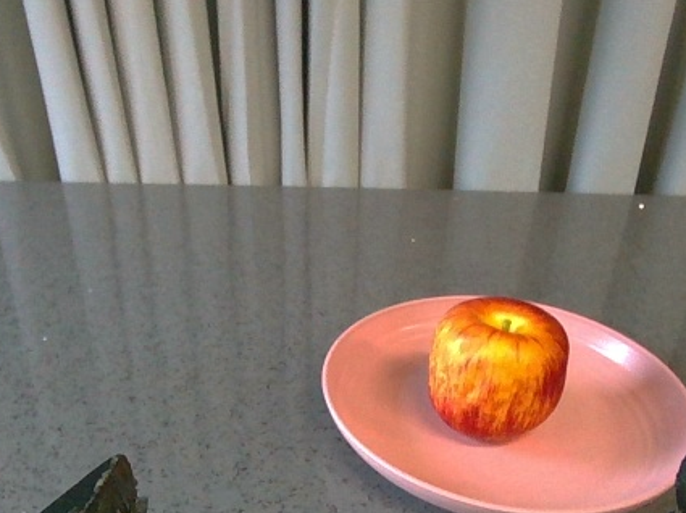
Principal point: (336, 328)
Input: Estimate the apple's position minus the fingertip point, component-wise along the camera axes x right, y down, z forward, in inches.
Output: (2.7, -0.4, 7.8)
